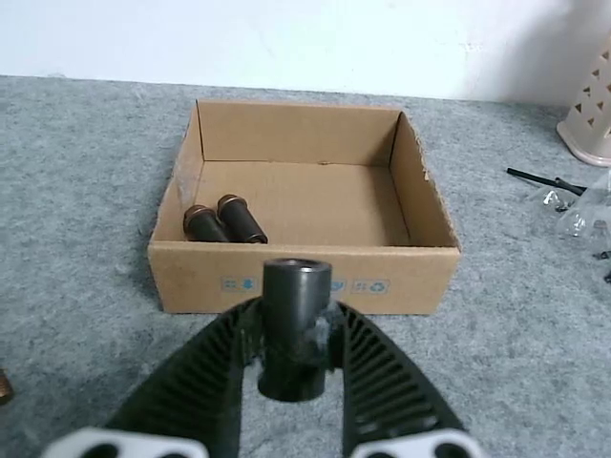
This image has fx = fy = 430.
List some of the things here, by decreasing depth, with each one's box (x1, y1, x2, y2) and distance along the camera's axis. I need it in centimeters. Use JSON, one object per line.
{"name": "white plastic basket", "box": [557, 36, 611, 167], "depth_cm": 38.2}
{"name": "clear plastic bag", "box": [527, 186, 578, 216], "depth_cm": 33.3}
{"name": "cardboard box", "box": [148, 101, 460, 314], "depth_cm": 32.3}
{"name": "clear plastic bag", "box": [557, 170, 611, 253], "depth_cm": 30.6}
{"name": "clear plastic bag", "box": [173, 160, 200, 212], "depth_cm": 27.3}

